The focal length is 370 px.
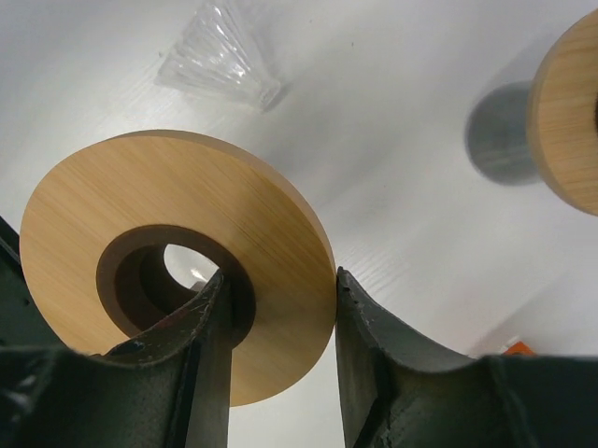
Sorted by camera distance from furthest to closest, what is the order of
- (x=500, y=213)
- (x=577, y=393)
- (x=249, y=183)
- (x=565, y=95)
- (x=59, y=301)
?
(x=500, y=213) > (x=565, y=95) > (x=59, y=301) > (x=249, y=183) > (x=577, y=393)

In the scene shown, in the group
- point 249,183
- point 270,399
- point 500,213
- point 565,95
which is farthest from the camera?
point 270,399

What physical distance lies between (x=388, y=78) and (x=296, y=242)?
0.839ft

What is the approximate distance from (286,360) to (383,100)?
259mm

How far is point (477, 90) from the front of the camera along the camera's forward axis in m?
0.322

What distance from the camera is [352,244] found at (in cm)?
34.5

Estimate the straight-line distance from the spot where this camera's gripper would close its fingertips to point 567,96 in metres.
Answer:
0.172

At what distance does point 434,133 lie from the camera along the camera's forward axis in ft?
1.078

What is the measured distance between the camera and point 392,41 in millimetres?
317

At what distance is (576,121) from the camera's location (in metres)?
0.189

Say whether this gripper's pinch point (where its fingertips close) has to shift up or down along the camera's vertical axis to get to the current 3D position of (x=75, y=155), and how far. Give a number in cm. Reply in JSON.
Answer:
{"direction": "up", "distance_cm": 4.3}

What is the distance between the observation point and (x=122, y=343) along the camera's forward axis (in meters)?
0.074

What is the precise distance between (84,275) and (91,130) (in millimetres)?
253

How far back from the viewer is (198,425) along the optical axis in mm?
68

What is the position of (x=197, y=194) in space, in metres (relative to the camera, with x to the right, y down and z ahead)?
(-0.032, -0.010, 0.116)

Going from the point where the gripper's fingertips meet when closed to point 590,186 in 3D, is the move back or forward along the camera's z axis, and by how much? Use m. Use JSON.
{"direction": "forward", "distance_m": 0.046}

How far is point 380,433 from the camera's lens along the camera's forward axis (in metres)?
0.069

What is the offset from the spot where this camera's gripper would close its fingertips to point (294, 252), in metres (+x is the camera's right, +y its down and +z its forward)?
(0.002, -0.012, -0.027)

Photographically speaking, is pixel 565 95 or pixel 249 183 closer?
pixel 249 183

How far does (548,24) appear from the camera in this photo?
0.313 meters

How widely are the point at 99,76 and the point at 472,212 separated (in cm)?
36.2

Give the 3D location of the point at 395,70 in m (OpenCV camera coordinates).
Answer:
(0.085, -0.138, 0.321)

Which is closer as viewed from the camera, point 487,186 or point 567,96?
point 567,96

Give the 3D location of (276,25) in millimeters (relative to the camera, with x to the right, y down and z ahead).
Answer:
(-20, -176, 317)

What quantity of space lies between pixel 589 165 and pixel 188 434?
0.227 m

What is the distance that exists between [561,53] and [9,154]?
1.421ft

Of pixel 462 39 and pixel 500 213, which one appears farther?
pixel 500 213
